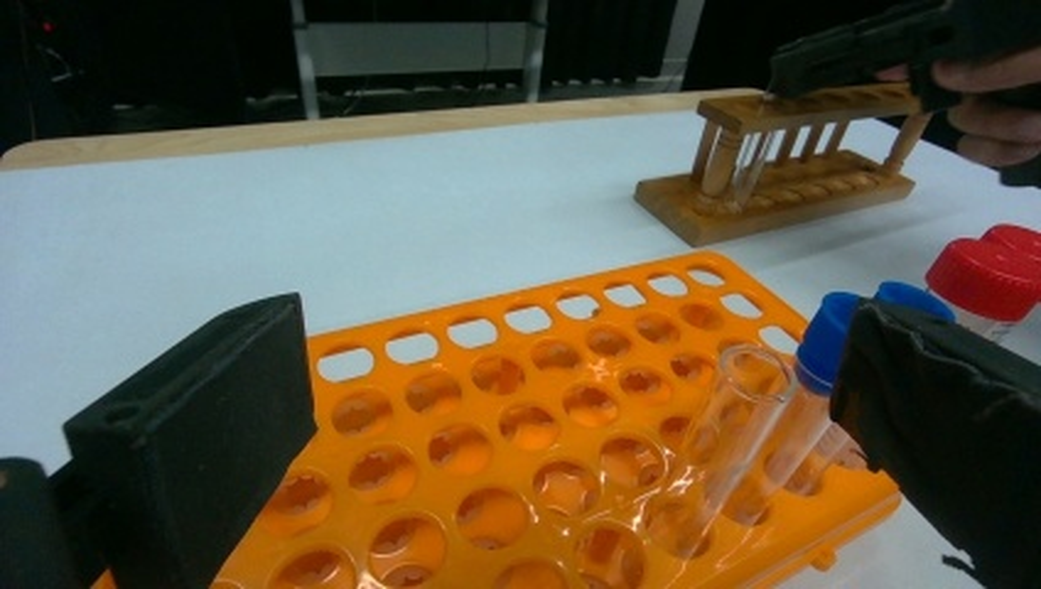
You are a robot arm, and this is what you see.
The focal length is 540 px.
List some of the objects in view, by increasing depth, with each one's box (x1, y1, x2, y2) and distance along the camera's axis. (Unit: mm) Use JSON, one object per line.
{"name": "orange test tube rack", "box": [214, 253, 899, 589], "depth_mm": 167}
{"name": "clear glass test tube", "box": [732, 130, 778, 209], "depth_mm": 357}
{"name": "wooden test tube rack", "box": [636, 83, 928, 245], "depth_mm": 426}

